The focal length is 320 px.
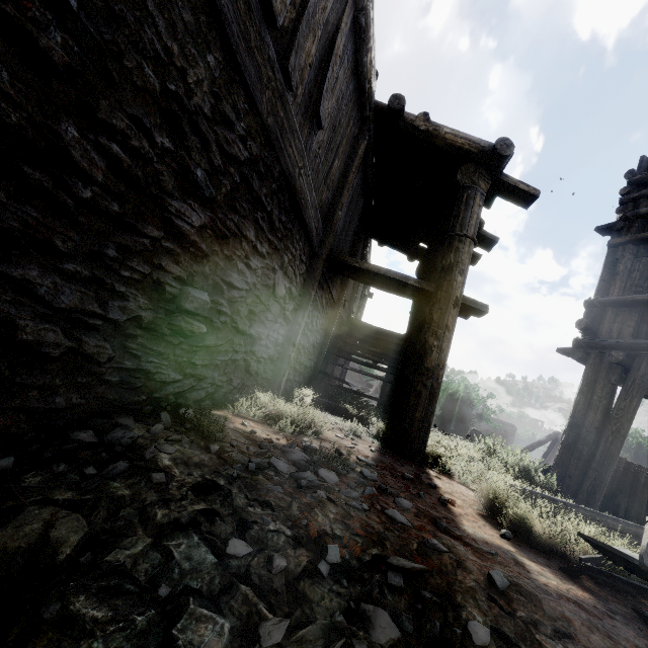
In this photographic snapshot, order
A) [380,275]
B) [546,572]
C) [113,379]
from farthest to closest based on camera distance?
1. [380,275]
2. [546,572]
3. [113,379]

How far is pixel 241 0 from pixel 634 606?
4.24 metres

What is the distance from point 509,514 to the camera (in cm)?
249

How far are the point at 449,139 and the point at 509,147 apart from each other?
3.07ft

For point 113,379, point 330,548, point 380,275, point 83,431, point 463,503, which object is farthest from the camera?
point 380,275

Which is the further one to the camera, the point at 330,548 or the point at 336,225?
the point at 336,225

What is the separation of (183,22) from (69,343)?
1630mm

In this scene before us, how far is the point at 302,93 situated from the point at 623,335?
6.72 meters

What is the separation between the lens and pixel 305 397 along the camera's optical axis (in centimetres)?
573

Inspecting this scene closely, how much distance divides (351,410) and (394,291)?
2.35 m

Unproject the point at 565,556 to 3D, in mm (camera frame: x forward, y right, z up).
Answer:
(2316, 1726, -1661)

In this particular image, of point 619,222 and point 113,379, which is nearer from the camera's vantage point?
point 113,379

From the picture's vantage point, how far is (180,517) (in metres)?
1.32

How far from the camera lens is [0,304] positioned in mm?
1176

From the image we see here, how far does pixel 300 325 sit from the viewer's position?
495cm

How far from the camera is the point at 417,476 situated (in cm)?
327

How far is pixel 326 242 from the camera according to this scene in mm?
5168

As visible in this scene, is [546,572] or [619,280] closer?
[546,572]

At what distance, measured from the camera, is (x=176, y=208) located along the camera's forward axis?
6.10 feet

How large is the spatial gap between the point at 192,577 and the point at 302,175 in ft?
10.7

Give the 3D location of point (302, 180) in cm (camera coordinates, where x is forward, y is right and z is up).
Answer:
(336, -23, 149)

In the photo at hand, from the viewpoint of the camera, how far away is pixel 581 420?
19.3 feet

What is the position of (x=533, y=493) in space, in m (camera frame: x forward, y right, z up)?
(3.08, 1.99, -1.61)
